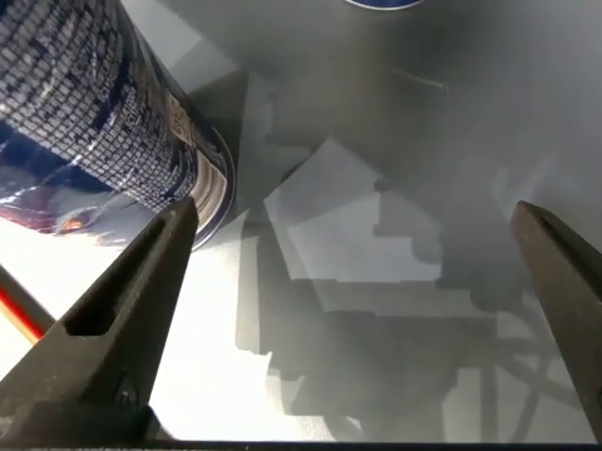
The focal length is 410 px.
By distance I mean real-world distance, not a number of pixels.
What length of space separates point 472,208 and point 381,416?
0.097m

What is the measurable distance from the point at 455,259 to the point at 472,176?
40 millimetres

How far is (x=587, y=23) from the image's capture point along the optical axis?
0.196m

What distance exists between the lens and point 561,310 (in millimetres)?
94

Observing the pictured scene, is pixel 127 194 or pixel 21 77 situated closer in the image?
pixel 21 77

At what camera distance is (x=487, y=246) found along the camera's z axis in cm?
17.5

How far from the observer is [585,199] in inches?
6.93

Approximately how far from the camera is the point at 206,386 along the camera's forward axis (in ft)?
0.569

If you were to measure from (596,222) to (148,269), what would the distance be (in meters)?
0.185

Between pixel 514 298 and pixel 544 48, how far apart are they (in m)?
0.126

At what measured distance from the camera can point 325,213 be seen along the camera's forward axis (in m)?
0.184

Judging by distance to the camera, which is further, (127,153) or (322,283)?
(322,283)

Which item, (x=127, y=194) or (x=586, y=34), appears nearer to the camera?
(x=127, y=194)

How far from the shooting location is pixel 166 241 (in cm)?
10.2

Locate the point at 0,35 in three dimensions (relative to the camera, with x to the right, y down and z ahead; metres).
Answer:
(-0.050, -0.032, 0.072)

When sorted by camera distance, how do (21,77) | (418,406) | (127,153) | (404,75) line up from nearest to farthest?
1. (21,77)
2. (127,153)
3. (418,406)
4. (404,75)

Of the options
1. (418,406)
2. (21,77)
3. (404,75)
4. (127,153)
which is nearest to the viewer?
(21,77)

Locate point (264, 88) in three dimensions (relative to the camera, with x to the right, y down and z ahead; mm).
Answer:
(-18, -67, 202)

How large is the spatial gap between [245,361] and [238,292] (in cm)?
2.9

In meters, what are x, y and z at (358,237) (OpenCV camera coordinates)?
(0.026, 0.005, 0.180)

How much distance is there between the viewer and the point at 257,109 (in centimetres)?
19.9

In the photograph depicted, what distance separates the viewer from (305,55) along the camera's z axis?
20.4cm

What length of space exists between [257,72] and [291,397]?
0.501 ft
